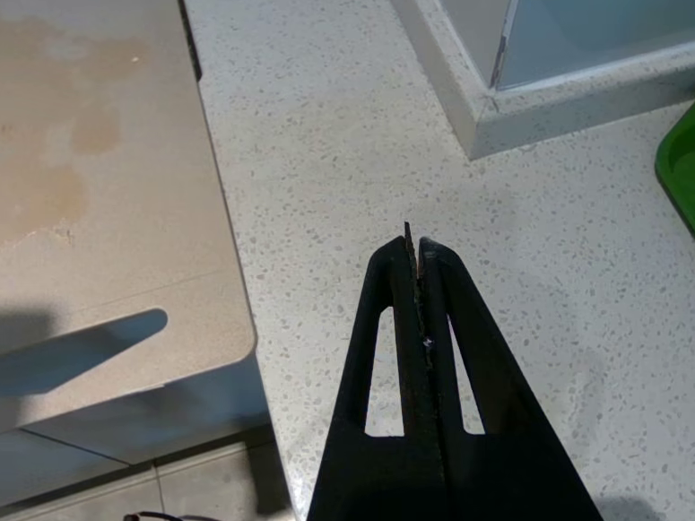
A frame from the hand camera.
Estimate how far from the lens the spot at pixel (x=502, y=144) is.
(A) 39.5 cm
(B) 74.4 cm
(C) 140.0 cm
(A) 39.5 cm
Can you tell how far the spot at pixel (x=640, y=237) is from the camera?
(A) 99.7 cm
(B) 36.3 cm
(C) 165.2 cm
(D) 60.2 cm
(B) 36.3 cm
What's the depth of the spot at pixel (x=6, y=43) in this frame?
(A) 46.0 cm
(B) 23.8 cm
(A) 46.0 cm
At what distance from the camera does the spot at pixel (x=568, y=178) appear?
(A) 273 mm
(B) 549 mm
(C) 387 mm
(C) 387 mm
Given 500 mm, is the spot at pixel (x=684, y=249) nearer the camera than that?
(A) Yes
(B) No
(A) Yes
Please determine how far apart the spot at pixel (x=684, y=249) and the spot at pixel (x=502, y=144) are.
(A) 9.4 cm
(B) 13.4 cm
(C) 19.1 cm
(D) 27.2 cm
(B) 13.4 cm
